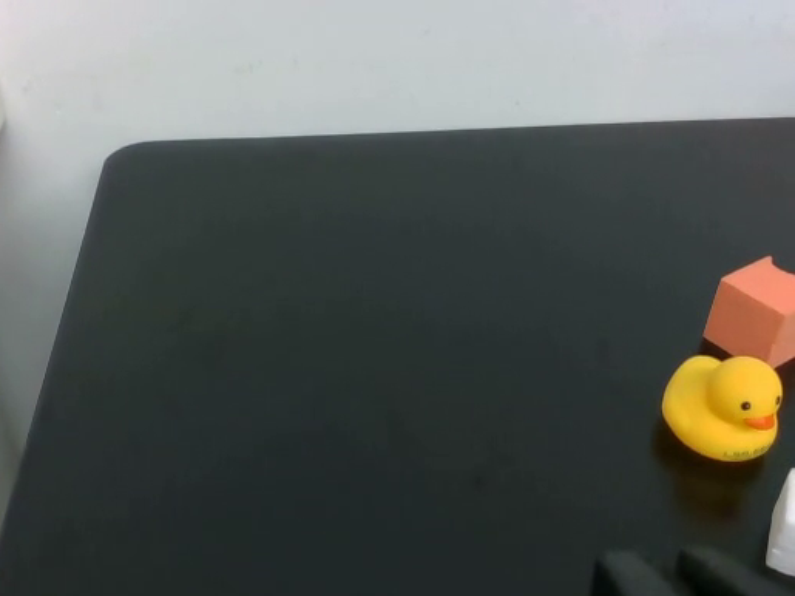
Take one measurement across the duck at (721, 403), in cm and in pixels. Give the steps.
True size ≈ 4.3 cm
Endpoints: (720, 459), (723, 362)
Size in pixels = √((723 − 720)² + (459 − 362)²) = 97 px
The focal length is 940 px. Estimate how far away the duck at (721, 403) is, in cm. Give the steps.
Distance from the camera = focal length × true size / size in pixels = 940 × 4.3 / 97 = 41.7 cm
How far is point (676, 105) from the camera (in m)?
0.67
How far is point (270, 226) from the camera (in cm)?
57.9
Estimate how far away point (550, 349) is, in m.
0.48
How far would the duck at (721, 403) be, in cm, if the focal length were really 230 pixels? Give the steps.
Distance from the camera = focal length × true size / size in pixels = 230 × 4.3 / 97 = 10.2 cm
